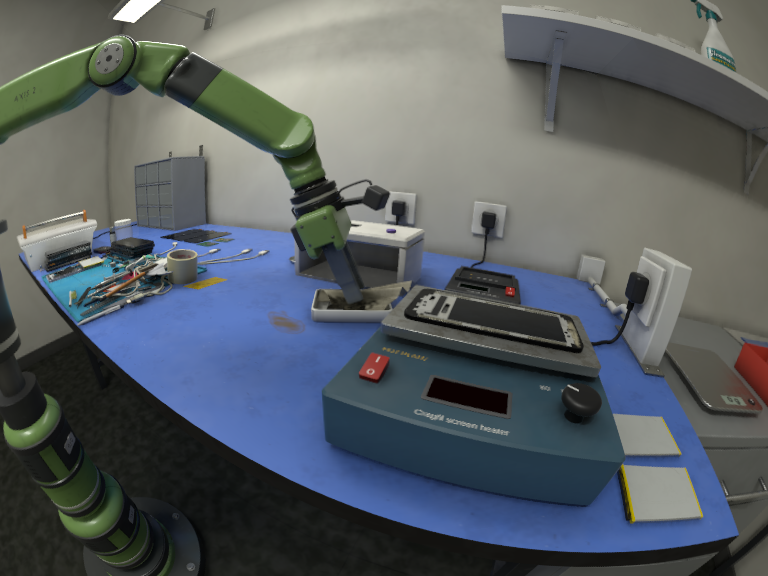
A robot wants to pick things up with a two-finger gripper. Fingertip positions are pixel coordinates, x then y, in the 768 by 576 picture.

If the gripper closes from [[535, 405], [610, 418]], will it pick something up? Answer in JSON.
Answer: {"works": true}

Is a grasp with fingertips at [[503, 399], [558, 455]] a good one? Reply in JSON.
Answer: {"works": false, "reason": "misses"}

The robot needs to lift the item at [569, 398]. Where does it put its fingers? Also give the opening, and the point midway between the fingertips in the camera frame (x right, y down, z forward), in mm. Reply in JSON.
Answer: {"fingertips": [[543, 398], [606, 427]], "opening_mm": 51, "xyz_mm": [129, 84, 174]}

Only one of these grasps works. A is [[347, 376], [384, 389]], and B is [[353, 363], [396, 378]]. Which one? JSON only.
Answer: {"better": "B", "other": "slips"}

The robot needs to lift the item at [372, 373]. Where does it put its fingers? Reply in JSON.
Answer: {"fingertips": [[350, 364], [398, 378]]}

